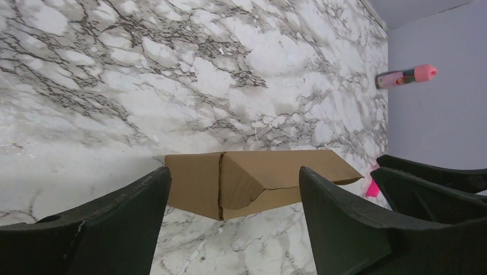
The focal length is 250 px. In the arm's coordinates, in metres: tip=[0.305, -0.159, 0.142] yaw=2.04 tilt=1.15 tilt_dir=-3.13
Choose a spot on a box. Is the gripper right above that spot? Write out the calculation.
Box: pixel (252, 181)
Where the gripper would land: (144, 168)
Error right in the picture ≈ 0.026 m
Error up in the picture ≈ -0.008 m
Picture right, in the arm's axes = (cos(yaw), sin(yaw)) = (cos(2.04), sin(2.04)) = (-0.452, 0.892)
Picture up, in the arm's axes = (-sin(yaw), cos(yaw)) = (-0.892, -0.452)
Move = error right × picture right + error up × picture up = 0.026 × (-0.452, 0.892) + (-0.008) × (-0.892, -0.452) = (-0.005, 0.027) m
Target = tip + move = (0.305, -0.159) + (-0.005, 0.027) = (0.300, -0.132) m
Length of the move = √((-0.005)² + 0.027²) = 0.027 m
Lined up (within 0.02 m)? 0.027 ≥ 0.02, so no
